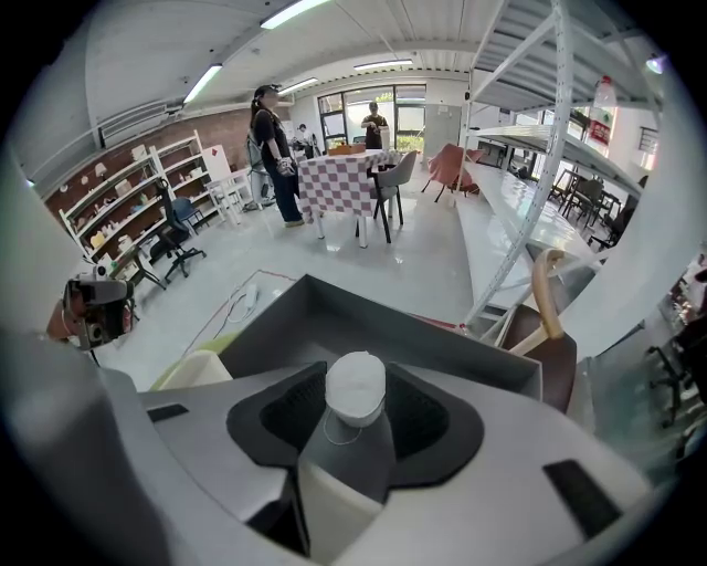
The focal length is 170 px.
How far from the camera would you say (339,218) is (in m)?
2.089

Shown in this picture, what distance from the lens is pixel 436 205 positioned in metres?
2.242

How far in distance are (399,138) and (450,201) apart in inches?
146.29

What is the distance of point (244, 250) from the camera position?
1783 millimetres

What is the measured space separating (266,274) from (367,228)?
1168mm

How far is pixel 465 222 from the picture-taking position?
1505 mm

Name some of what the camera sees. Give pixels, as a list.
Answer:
- white cap (357, 390)

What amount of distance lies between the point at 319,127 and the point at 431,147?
385.9 cm

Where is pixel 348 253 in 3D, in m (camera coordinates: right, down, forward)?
(-0.064, -0.253, 1.523)

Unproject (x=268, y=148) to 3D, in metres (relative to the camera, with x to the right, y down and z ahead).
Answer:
(-0.879, -1.346, 1.317)

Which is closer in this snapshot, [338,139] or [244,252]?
[244,252]

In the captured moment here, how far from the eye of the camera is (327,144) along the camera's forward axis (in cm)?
509.9

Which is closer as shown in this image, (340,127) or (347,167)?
(347,167)

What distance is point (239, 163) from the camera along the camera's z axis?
3582mm

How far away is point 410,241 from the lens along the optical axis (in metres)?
1.599

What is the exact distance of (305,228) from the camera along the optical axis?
1.984 metres

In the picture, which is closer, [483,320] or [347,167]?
[483,320]

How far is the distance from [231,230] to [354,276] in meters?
2.393
